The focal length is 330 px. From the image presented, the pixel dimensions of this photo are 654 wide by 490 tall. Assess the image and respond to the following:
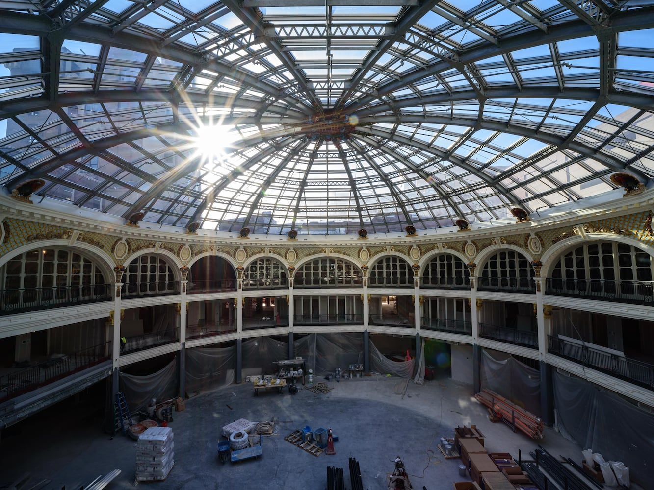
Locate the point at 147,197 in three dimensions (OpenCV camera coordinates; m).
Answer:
(-10.34, -2.76, 18.97)

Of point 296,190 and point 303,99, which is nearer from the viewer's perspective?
point 303,99

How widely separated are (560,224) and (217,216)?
22151 mm

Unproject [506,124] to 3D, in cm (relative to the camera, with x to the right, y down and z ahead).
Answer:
(798, -535, 1457)

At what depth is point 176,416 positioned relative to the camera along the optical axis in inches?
803

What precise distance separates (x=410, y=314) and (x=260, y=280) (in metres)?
13.7

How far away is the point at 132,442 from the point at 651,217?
87.0 ft

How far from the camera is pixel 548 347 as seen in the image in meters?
19.4

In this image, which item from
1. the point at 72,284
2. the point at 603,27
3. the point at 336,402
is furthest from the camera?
the point at 336,402

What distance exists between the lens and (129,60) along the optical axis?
10061 millimetres

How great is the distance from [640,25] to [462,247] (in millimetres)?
18369

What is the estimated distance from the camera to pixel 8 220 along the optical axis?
44.8 ft

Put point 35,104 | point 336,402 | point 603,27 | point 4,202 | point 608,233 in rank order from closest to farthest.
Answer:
point 603,27
point 35,104
point 4,202
point 608,233
point 336,402

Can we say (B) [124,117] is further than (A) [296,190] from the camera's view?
No

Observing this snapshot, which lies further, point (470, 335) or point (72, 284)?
point (470, 335)

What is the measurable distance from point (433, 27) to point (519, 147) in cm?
861

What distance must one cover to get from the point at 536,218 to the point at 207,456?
22.2 meters

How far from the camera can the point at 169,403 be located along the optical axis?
2131 cm

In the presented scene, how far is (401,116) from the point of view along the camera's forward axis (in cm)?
1569

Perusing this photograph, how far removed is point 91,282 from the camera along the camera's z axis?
19.5m

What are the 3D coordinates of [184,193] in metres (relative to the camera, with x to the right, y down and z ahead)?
(-9.01, -3.27, 20.80)

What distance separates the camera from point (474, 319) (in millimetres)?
23791

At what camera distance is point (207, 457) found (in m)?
16.2
